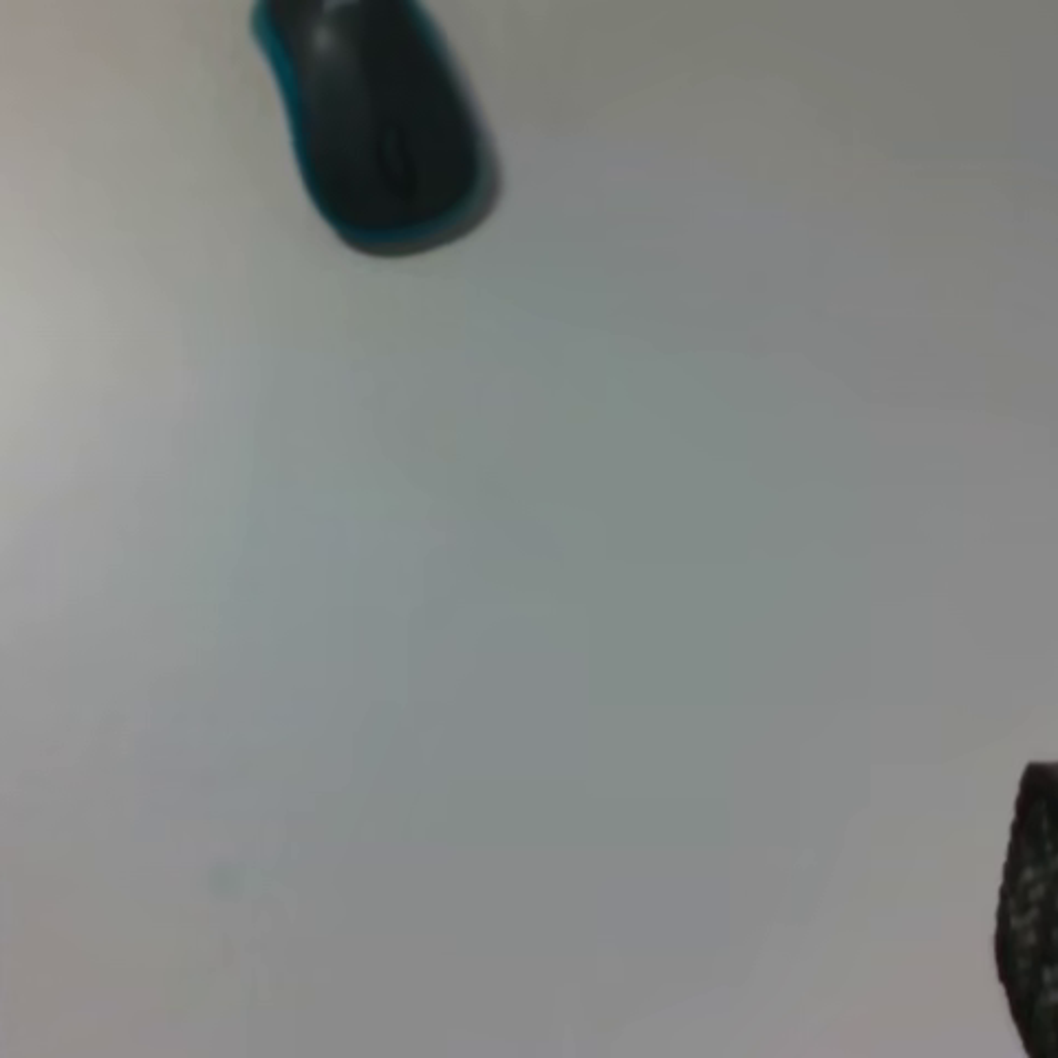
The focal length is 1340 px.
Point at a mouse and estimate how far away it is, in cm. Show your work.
Location: (378, 120)
Opposite edges: (294, 140), (464, 86)
Size in pixels = √((464 − 294)² + (140 − 86)²) = 178 px
Actual size ≈ 6.0 cm
Depth = focal length × actual size ÷ size in pixels = 1340 × 6.0 ÷ 178 = 45.2 cm
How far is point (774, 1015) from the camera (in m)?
0.41
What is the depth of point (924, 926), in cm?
41.7
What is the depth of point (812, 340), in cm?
45.5
